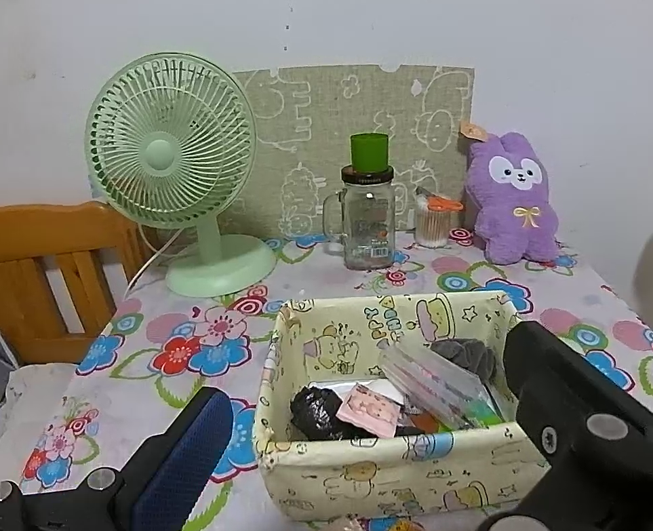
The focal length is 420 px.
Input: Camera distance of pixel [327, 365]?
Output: 36.9 cm
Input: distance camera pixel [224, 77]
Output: 42.1 cm
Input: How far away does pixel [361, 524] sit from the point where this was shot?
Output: 25.5 cm
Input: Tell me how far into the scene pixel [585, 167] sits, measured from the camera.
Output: 66.0 cm
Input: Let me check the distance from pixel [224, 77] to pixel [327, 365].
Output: 32.2 cm
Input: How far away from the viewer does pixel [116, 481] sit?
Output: 7.3 cm
